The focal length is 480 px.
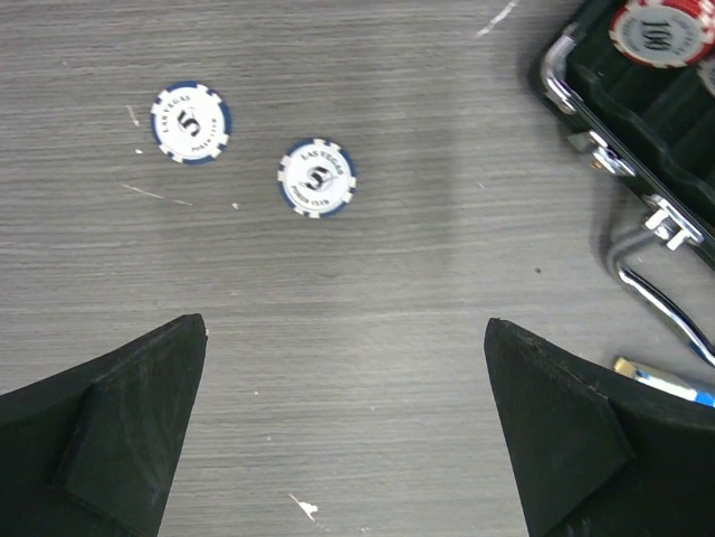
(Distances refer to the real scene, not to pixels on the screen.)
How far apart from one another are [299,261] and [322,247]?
0.047ft

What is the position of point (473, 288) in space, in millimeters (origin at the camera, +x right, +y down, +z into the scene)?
(63, 11, 265)

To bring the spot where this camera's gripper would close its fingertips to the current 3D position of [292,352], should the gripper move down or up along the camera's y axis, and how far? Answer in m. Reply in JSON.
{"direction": "down", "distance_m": 0.029}

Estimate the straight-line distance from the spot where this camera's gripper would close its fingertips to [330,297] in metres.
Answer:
0.12

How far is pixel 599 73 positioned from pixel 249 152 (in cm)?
17.6

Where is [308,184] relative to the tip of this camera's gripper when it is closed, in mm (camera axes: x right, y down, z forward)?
(-20, -62, 100)

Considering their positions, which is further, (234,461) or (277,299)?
(234,461)

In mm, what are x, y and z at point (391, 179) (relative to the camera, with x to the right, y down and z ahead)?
(18, -46, 252)

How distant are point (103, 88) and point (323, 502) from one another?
26.3 centimetres

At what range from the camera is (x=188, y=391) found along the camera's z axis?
135 millimetres

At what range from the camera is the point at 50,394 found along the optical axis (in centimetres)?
8.5

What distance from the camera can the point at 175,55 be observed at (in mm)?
237

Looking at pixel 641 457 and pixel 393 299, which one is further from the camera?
pixel 393 299

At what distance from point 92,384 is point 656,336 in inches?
11.24

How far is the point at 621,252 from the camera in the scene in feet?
0.82

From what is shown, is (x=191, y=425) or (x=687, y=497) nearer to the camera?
(x=687, y=497)

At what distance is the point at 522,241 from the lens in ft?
0.85

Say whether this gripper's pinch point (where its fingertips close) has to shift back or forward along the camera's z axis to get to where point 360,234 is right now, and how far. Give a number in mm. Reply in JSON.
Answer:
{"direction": "forward", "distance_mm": 109}

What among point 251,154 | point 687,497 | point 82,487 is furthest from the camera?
point 251,154

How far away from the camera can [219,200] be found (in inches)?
9.97

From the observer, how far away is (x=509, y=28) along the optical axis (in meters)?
0.24

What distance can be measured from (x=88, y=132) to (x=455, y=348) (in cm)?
22.6

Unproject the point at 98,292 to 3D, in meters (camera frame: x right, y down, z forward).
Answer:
(-0.143, 0.013, 0.264)

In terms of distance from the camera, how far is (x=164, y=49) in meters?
0.24

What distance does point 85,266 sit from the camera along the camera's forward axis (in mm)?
260

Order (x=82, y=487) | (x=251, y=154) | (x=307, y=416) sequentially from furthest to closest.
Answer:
(x=307, y=416) → (x=251, y=154) → (x=82, y=487)

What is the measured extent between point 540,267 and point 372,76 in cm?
13.4
